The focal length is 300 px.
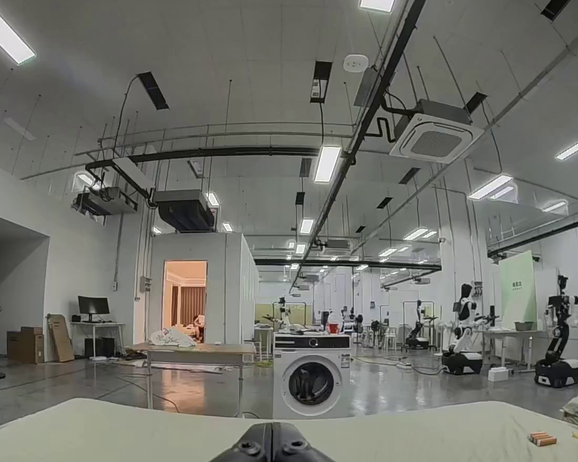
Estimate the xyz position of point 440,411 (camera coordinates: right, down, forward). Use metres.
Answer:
(0.667, 0.724, 0.995)

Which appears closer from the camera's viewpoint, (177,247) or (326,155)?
(326,155)

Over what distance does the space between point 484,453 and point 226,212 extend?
988.9cm

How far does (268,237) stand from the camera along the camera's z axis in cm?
987.1

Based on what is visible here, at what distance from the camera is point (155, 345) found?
6.794 ft

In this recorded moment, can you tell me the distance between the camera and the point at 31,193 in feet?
12.933

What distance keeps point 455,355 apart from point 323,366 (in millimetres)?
3407

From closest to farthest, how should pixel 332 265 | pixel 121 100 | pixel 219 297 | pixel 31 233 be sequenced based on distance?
pixel 31 233 < pixel 121 100 < pixel 219 297 < pixel 332 265

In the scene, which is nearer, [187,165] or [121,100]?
[121,100]

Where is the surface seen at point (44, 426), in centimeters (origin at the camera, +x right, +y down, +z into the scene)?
(-80.4, 58.7, 59.3)

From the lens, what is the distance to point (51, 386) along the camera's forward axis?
2544 millimetres

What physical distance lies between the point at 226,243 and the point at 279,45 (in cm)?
467.3

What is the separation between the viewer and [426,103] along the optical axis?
11.196 ft

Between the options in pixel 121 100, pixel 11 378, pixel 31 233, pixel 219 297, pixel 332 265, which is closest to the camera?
pixel 11 378

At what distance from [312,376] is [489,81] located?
6.189 meters

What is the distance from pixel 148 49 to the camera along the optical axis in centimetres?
427.9

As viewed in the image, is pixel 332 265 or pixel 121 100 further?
pixel 332 265

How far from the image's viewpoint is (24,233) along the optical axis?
13.226 feet

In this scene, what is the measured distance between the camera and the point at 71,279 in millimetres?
4869

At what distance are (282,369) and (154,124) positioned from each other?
6392mm

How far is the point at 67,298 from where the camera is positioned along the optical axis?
466.0cm

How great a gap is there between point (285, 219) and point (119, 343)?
6.419m

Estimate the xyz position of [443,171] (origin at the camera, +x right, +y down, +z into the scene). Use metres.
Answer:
(3.513, -1.506, 6.304)
